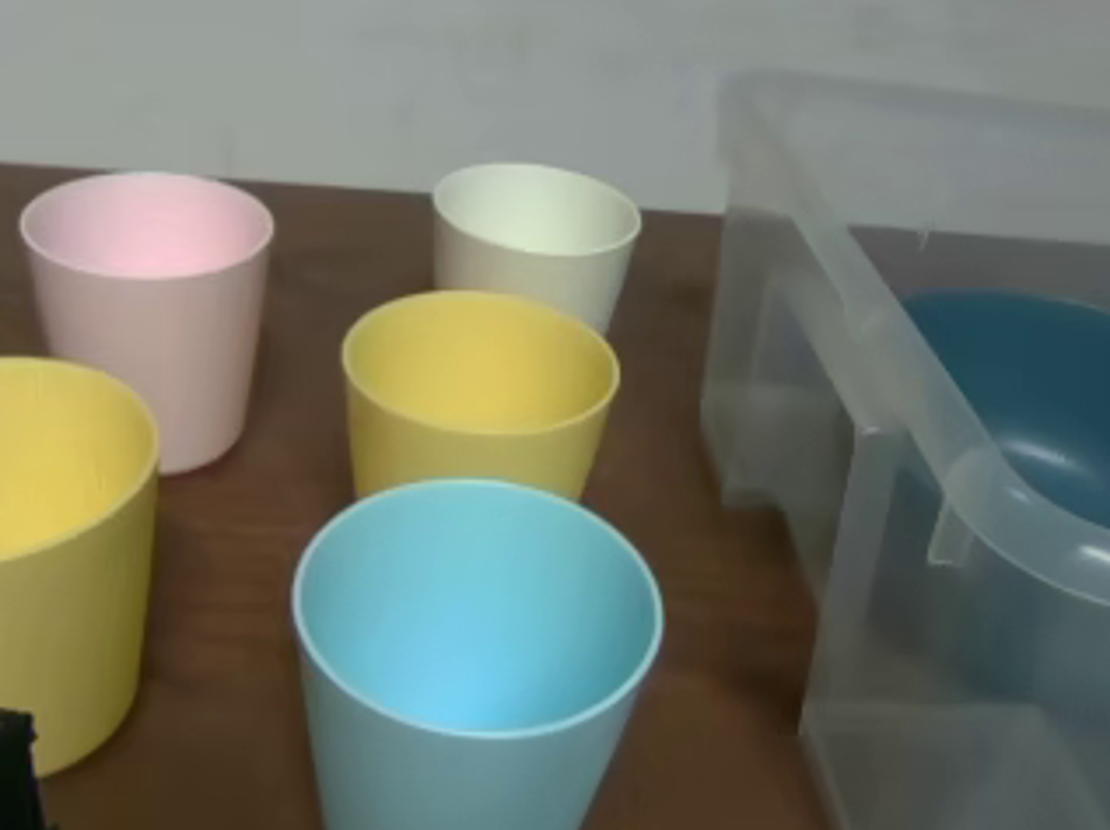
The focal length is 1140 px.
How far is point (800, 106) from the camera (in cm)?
40.8
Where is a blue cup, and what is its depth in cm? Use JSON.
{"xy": [477, 600], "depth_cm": 27.6}
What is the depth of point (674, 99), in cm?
60.0
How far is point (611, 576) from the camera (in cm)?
25.4
